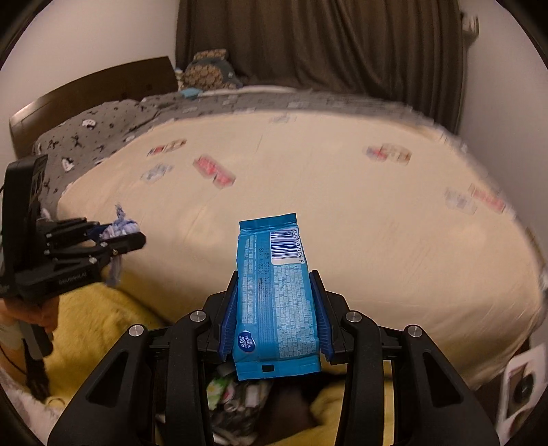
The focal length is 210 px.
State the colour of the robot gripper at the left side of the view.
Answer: black
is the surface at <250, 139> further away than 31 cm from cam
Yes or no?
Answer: yes
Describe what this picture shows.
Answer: A black gripper holds a shiny packet in front of a bed with a pale patterned sheet, with another black robot gripper at the left and dark curtains behind.
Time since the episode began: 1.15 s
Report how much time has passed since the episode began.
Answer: 1.15 s
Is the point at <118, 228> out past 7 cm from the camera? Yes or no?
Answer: yes
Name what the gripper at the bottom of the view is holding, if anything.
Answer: a shiny blue packet
